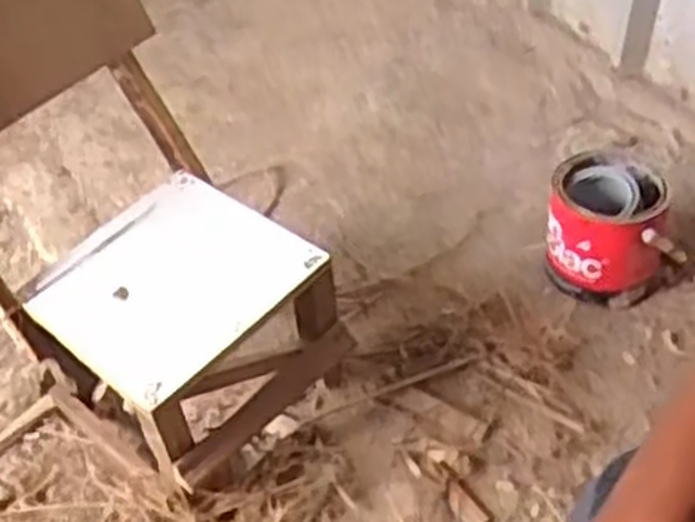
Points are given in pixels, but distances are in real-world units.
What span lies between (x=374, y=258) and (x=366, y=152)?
0.25 m

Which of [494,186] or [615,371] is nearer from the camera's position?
[615,371]

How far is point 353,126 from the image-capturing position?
5.653ft

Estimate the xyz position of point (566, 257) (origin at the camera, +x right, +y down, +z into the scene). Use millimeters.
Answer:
(292, -6, 1408)

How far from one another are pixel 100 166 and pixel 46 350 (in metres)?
0.48

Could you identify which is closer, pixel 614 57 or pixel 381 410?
pixel 381 410

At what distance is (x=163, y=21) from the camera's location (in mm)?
1868

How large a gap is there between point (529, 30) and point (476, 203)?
1.733ft

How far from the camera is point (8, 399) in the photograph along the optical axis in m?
1.34

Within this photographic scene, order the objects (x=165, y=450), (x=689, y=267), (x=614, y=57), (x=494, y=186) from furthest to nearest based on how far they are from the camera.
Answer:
(x=614, y=57) → (x=494, y=186) → (x=689, y=267) → (x=165, y=450)

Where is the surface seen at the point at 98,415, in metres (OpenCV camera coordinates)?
(-0.320, 0.199, 1.294)

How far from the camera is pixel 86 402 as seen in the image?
4.190 feet

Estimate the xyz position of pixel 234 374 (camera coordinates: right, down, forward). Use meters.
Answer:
(-0.139, 0.139, 1.254)

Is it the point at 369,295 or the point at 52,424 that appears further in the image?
the point at 369,295

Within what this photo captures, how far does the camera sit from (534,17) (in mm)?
1942

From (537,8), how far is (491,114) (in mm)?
324

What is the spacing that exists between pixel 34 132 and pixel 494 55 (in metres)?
0.85

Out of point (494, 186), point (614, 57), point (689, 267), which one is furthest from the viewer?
point (614, 57)

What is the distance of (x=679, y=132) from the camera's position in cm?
167.4

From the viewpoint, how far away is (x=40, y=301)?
1192 millimetres

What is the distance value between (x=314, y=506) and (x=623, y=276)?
54.3 centimetres

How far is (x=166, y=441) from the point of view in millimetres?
1137

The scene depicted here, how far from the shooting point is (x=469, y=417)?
129.3cm
